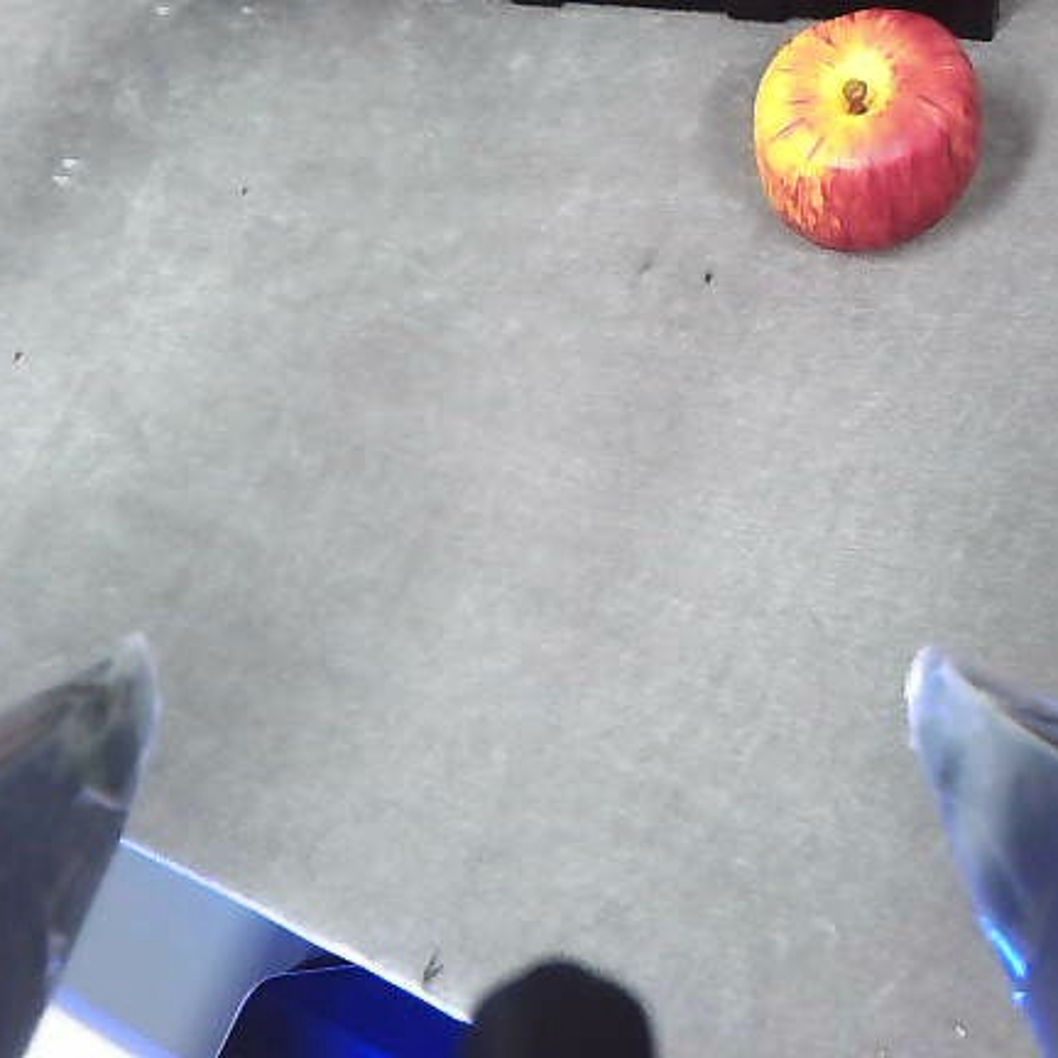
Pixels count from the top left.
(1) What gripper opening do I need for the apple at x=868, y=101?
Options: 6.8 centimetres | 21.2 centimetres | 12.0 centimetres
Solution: 6.8 centimetres
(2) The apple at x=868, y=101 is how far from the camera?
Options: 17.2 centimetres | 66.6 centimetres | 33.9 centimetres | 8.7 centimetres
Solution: 33.9 centimetres
